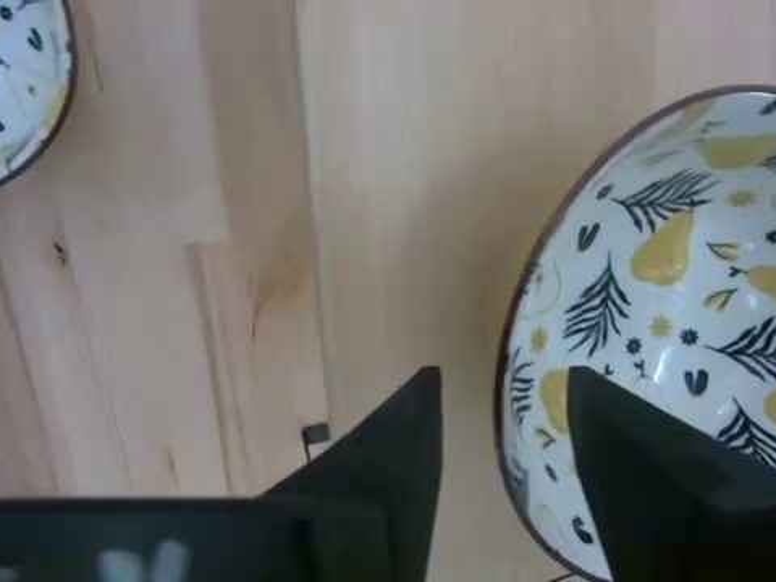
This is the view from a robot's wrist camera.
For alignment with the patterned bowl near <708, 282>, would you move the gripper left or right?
Right

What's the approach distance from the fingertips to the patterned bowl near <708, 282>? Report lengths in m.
~0.054 m

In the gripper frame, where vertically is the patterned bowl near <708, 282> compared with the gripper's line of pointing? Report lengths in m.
Up 0.003 m

